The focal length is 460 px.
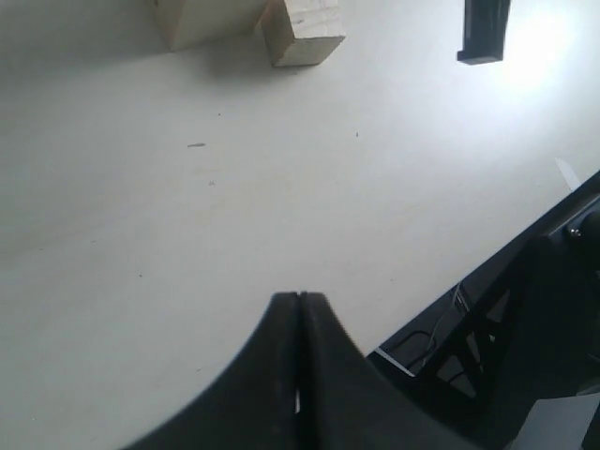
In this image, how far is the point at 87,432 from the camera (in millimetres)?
294

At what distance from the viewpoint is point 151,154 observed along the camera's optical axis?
345mm

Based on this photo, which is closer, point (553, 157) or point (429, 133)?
point (429, 133)

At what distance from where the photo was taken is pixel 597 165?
1.807 feet

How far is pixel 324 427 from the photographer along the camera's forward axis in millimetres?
63

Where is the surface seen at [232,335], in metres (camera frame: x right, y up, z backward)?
(-0.049, -0.097, -0.341)

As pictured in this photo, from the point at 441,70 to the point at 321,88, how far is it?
147 millimetres

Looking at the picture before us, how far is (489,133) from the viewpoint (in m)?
0.491

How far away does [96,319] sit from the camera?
1.011 ft

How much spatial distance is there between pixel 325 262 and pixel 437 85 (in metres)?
0.227

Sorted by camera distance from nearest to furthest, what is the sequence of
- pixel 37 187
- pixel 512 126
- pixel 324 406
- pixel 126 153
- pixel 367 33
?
pixel 324 406 < pixel 37 187 < pixel 126 153 < pixel 367 33 < pixel 512 126

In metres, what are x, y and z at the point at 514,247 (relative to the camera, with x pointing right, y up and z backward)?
(0.226, -0.046, -0.486)

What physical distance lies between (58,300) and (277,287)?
15.1 centimetres

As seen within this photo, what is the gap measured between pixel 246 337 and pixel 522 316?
30.0 cm

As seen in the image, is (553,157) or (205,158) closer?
(205,158)

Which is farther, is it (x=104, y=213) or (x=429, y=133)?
(x=429, y=133)

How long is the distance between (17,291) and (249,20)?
0.264 metres

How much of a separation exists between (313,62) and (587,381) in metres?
0.433

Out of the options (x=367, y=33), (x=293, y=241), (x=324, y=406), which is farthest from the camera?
(x=367, y=33)

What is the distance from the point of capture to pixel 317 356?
0.085 meters

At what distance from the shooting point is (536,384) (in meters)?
0.469

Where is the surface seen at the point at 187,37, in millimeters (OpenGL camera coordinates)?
(-85, 128, -358)

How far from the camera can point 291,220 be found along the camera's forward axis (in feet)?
1.243
